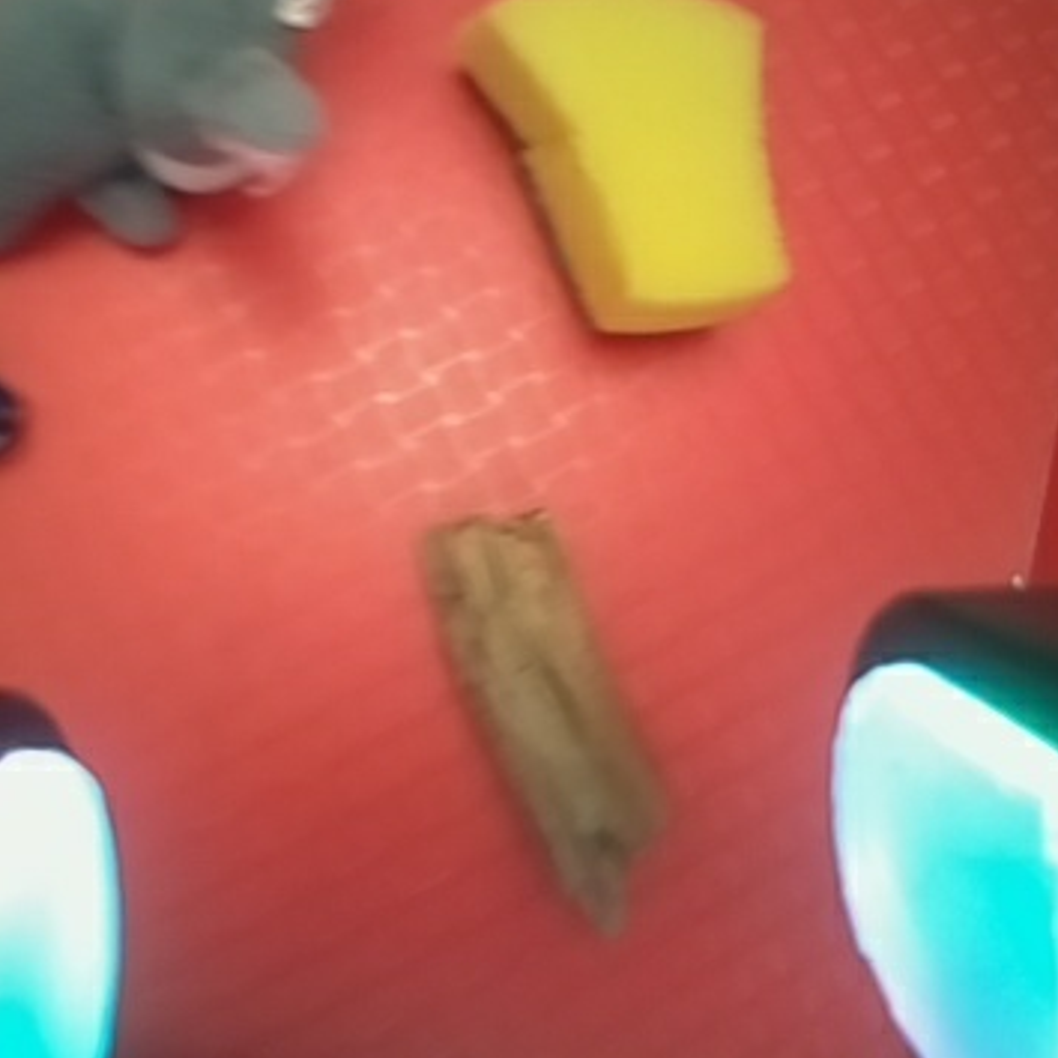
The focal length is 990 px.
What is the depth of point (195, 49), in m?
0.13
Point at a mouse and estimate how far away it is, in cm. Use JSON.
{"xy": [138, 76], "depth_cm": 13.0}
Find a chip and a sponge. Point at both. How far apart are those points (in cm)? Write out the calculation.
Chip: at (545, 706), depth ~ 14.1 cm
Sponge: at (650, 153), depth ~ 14.6 cm
Difference in the image plane ~ 8.2 cm
Depth difference = 14.6 - 14.1 = 0.5 cm
Total distance = sqrt(difference in the image plane**2 + depth difference**2) = sqrt(8.2**2 + 0.5**2) = 8.2 cm
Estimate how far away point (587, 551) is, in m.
0.16
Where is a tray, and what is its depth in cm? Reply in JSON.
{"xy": [913, 121], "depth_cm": 18.3}
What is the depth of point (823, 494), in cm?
16.9
